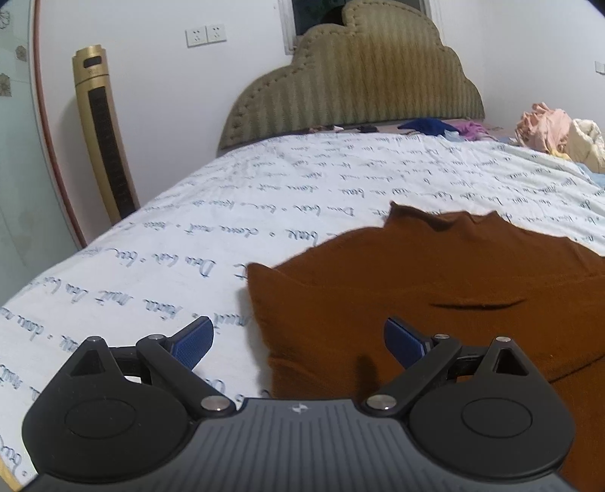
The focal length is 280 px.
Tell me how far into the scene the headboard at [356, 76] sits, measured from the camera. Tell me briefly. In this image, the depth of the headboard at [356, 76] is roughly 122.6 centimeters.
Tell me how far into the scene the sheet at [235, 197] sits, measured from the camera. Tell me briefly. In this image, the depth of the sheet at [235, 197] is roughly 41.0 centimeters.
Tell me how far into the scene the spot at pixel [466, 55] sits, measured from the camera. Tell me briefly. In this image, the depth of the spot at pixel [466, 55] is roughly 151.0 centimeters.
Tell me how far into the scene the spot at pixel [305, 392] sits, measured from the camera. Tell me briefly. In this image, the depth of the spot at pixel [305, 392] is roughly 15.1 centimeters.
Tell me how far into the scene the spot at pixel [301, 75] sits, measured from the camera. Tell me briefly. In this image, the depth of the spot at pixel [301, 75] is roughly 111.7 centimeters.
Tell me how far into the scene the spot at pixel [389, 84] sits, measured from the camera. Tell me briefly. In this image, the depth of the spot at pixel [389, 84] is roughly 132.8 centimeters.
